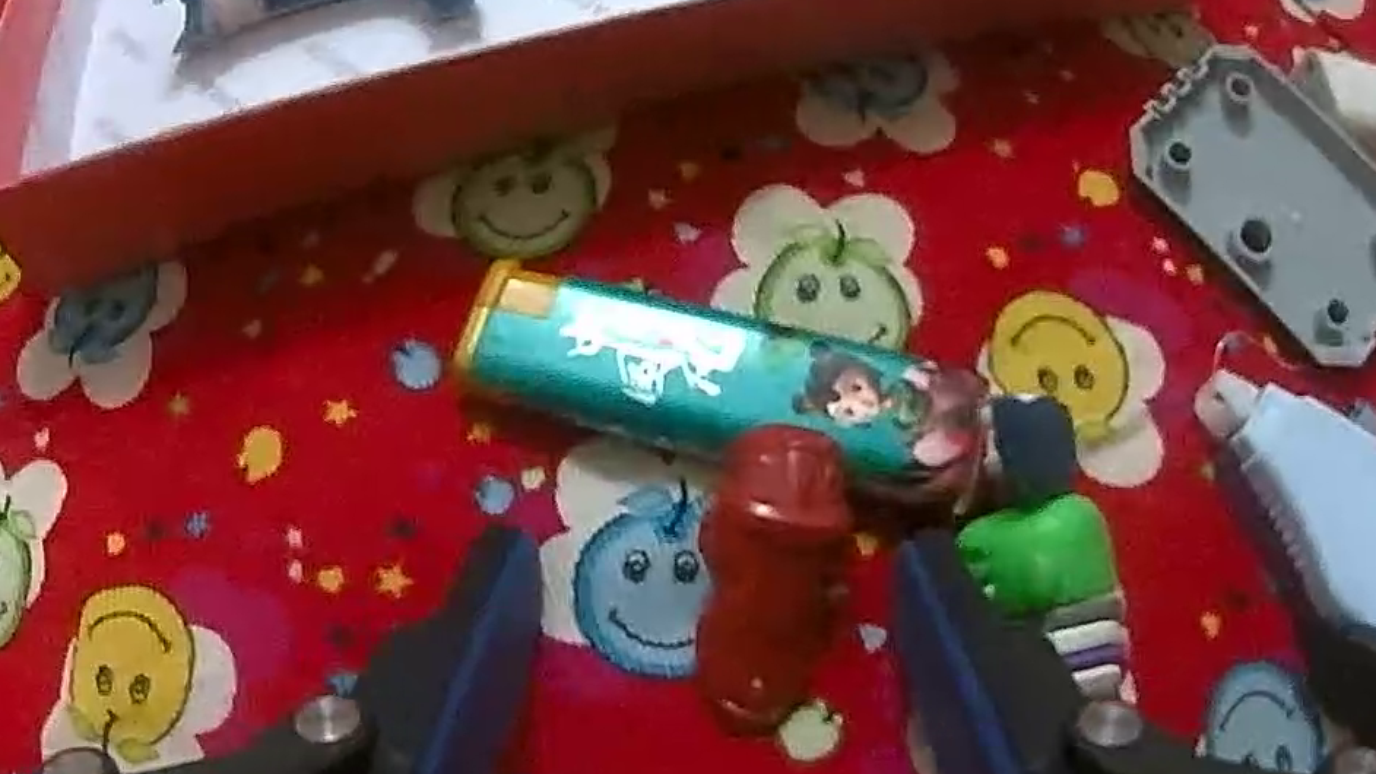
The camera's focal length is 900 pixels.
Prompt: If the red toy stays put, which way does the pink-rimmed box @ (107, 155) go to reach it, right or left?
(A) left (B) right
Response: B

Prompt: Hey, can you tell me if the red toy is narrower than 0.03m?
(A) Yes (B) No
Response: A

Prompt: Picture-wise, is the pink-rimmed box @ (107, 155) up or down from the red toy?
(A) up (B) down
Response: A

